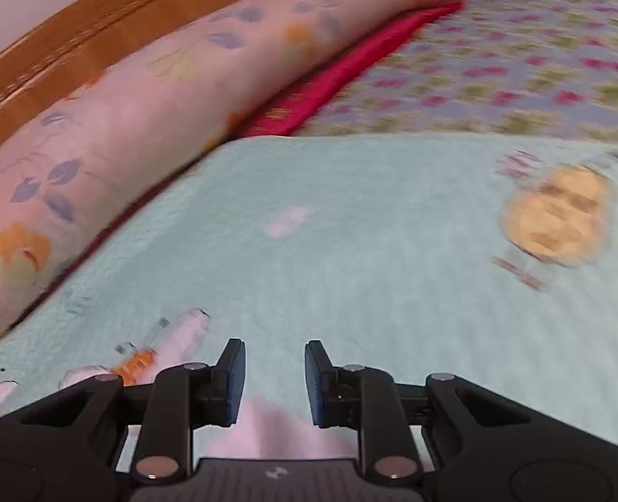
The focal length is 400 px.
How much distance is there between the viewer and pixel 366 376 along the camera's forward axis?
99mm

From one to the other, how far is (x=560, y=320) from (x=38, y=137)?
0.674 m

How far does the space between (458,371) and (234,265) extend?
0.242m

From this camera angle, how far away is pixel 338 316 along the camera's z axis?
267 mm

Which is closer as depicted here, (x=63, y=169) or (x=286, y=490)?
(x=286, y=490)

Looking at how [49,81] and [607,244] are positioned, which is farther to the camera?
[49,81]

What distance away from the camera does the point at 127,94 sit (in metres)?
0.549

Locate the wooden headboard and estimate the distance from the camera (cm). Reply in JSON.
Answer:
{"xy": [59, 43], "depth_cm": 78.1}

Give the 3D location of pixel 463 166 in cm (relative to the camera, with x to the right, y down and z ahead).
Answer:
(13.3, -7.2, 32.7)

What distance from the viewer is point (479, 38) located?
2.008ft

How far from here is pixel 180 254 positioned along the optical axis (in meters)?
0.458

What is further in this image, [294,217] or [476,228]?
[294,217]

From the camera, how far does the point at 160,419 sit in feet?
0.234

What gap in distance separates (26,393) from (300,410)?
36.8 centimetres

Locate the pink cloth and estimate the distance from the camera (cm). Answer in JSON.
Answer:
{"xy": [277, 430], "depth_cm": 21.7}

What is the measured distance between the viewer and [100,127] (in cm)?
52.5

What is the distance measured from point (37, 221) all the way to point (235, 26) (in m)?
0.464

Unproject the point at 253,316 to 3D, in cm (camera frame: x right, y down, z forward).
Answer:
(-4.2, 5.0, 30.7)

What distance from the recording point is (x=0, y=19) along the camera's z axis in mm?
741
